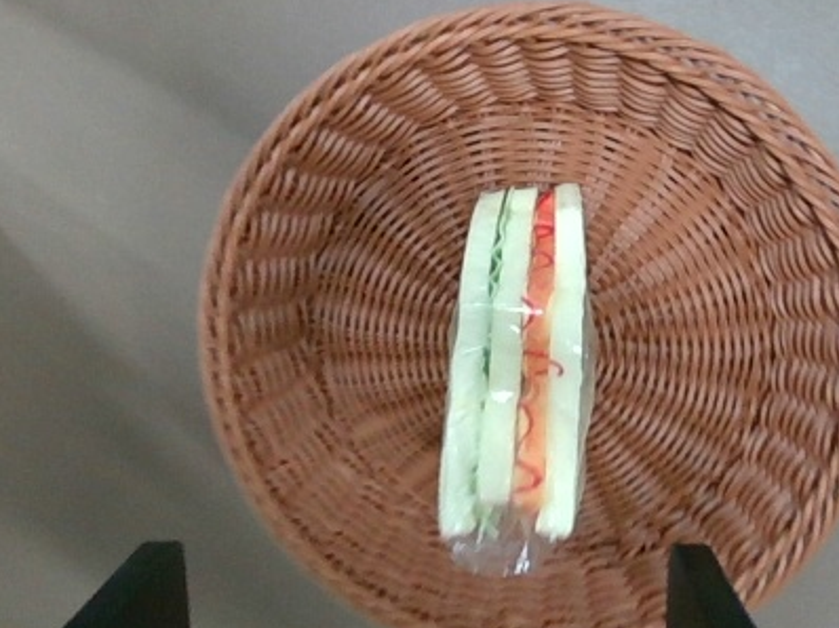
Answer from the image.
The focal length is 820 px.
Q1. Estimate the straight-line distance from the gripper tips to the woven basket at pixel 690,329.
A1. 23.4 cm

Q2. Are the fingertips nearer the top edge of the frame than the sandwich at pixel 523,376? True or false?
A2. false

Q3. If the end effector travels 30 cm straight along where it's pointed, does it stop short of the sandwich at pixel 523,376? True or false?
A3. false

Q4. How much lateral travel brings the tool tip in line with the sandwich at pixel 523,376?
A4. right 2.4 cm

